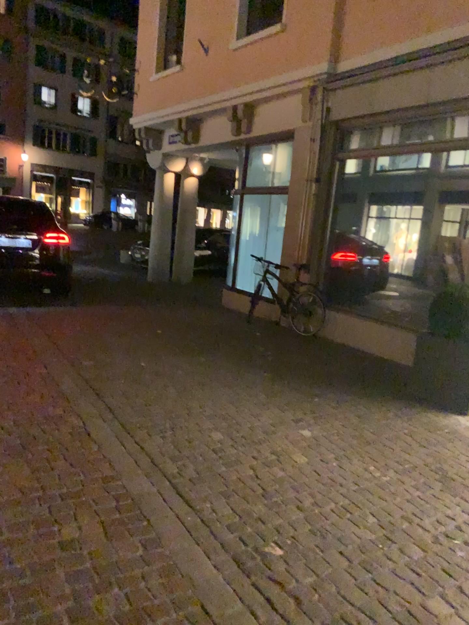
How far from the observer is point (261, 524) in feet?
8.37

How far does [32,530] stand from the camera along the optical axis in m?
2.33

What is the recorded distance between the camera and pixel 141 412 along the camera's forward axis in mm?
3896

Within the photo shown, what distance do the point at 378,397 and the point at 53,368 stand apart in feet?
9.73

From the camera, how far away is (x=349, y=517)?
266 centimetres

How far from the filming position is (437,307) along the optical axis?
4.57m

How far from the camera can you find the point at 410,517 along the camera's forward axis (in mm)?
2699

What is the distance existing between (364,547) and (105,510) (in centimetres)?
126

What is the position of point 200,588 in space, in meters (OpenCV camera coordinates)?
(-0.13, 1.13, 2.07)

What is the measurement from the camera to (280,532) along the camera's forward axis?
2.50 metres

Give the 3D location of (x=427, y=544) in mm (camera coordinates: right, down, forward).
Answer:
(931, 1147, 2477)

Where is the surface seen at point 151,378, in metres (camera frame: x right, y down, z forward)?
(-0.75, 0.67, 4.72)

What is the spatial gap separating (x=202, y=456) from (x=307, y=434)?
0.84m

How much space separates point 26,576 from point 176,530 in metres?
0.69

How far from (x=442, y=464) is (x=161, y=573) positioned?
2065 mm

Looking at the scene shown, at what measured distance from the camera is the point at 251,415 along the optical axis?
3.99 m

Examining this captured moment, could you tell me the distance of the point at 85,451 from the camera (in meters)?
3.17
